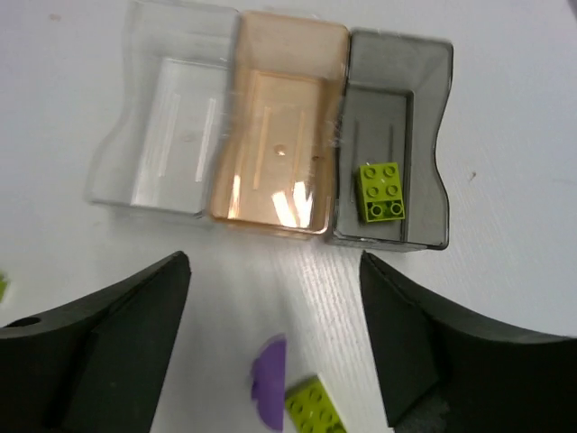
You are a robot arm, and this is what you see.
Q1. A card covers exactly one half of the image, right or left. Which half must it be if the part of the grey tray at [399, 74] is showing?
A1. left

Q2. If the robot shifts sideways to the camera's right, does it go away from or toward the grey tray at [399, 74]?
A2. toward

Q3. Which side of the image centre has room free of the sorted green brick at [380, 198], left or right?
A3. left

